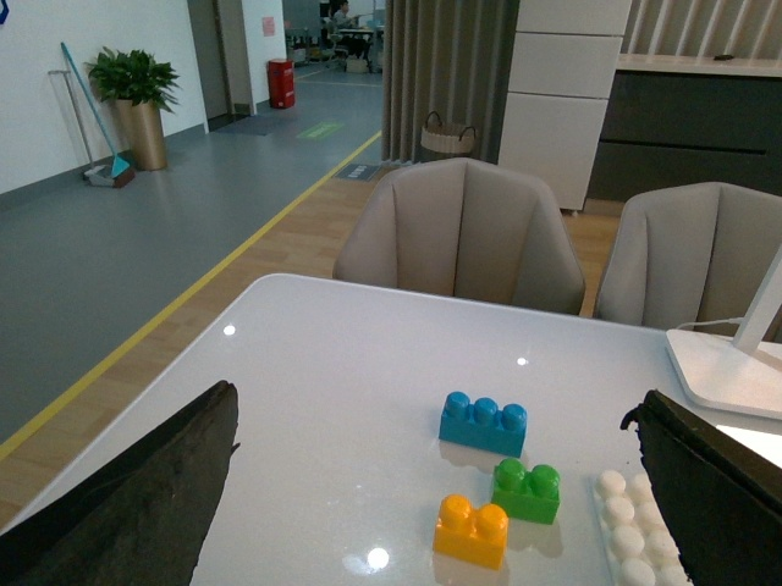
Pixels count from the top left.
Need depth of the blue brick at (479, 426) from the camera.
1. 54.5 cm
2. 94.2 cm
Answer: 1
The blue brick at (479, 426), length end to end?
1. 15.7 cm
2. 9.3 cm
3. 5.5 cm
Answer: 2
